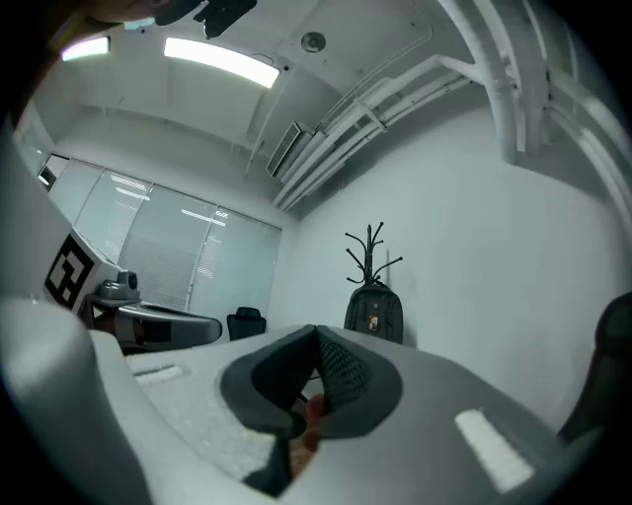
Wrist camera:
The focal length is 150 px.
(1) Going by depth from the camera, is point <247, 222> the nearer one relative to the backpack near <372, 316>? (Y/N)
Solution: N
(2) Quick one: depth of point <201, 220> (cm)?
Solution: 180.6 cm
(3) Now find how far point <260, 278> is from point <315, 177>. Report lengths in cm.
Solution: 164.5 cm
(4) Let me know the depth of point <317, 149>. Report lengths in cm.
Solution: 150.9 cm
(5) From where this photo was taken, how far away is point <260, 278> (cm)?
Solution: 211.9 cm
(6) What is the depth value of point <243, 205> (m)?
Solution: 2.210 m
